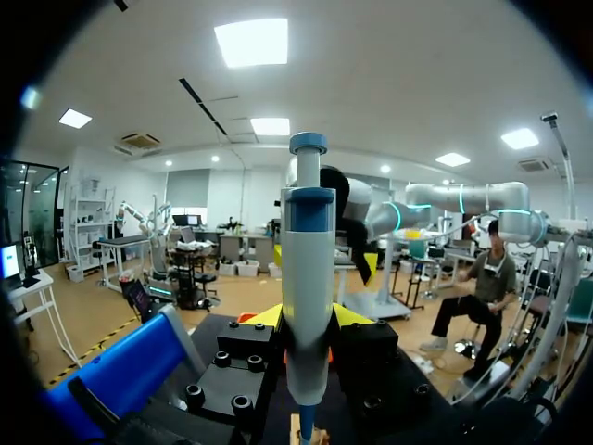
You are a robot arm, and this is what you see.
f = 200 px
Q: How far would I have to move to get from the point at column 144, row 200 to the point at column 172, row 153 in a straight line, in cm? Roughly is fine.
A: approx 199 cm
Q: How far would I have to move to get from the point at column 271, row 288 to the point at column 461, row 261 in a straight line, in cm? Roughly is fine.
A: approx 555 cm
Q: How far would I have to move to get from the point at column 259, row 263 to the point at column 446, row 243 in a straight line, in cm? Roughly is fine.
A: approx 442 cm
